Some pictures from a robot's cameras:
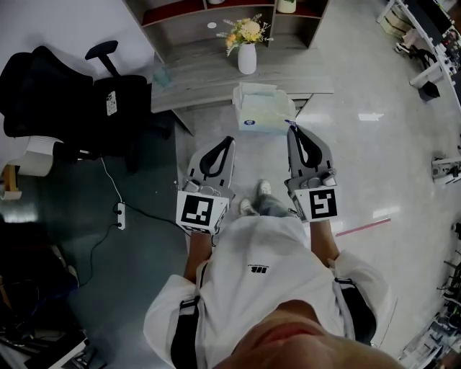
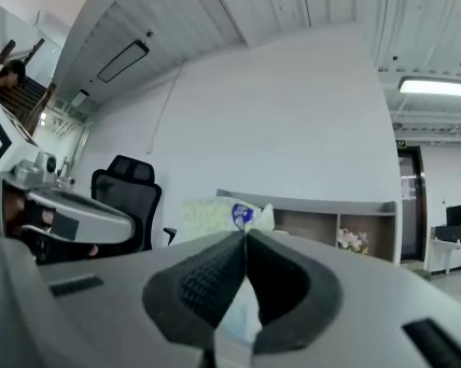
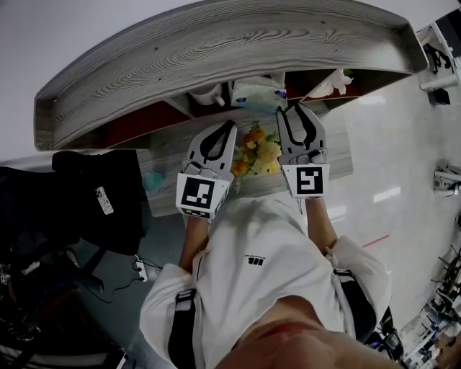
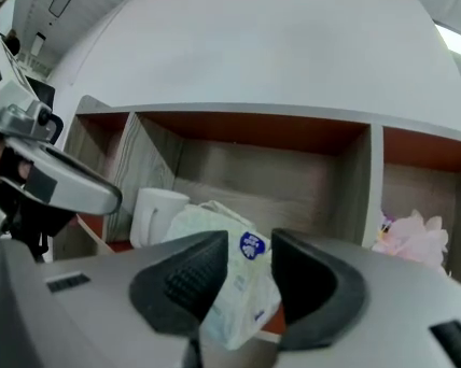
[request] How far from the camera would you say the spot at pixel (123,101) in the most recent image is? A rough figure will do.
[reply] 0.42 m
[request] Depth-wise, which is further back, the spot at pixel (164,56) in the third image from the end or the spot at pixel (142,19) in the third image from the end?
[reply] the spot at pixel (164,56) in the third image from the end
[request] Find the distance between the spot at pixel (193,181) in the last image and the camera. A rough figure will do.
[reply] 0.32 m
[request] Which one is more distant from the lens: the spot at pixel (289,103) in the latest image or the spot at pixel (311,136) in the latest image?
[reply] the spot at pixel (289,103) in the latest image
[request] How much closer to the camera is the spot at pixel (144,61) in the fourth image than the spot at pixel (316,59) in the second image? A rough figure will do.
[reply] 0.44 m
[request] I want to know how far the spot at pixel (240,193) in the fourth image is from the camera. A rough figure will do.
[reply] 0.28 m
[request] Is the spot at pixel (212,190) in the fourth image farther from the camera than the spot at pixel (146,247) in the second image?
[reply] nope
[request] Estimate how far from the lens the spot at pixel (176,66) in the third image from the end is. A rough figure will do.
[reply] 1.69 m
